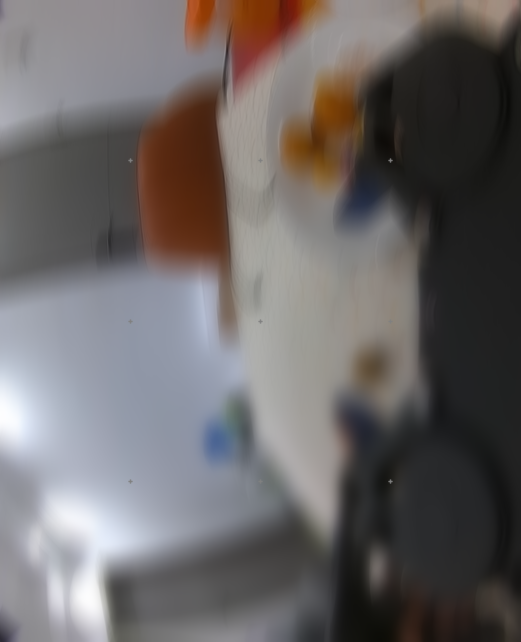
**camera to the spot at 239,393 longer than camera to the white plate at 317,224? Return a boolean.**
true

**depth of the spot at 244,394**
6.6 feet

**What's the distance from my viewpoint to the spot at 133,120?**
4.3 feet

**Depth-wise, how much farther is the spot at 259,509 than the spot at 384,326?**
7.1 feet

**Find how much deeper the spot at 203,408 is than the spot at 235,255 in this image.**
4.6 feet

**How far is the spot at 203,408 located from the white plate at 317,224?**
6.2 feet

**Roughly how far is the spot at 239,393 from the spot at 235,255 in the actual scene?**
5.3 feet

